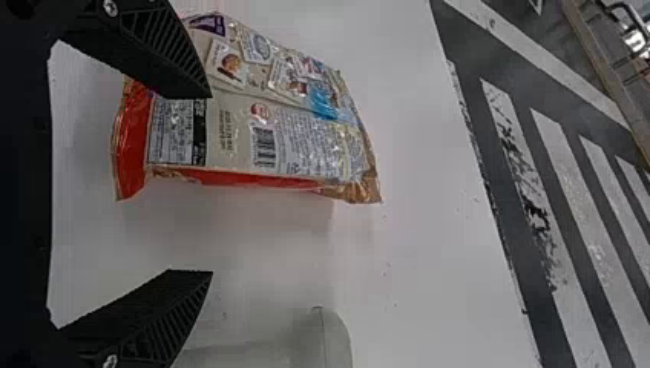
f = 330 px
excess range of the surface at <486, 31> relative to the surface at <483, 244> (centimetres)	280.2
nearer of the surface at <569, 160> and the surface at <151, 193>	surface at <151, 193>
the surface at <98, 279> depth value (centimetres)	20.6
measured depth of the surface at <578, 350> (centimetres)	183.0
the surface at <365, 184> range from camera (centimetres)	29.6
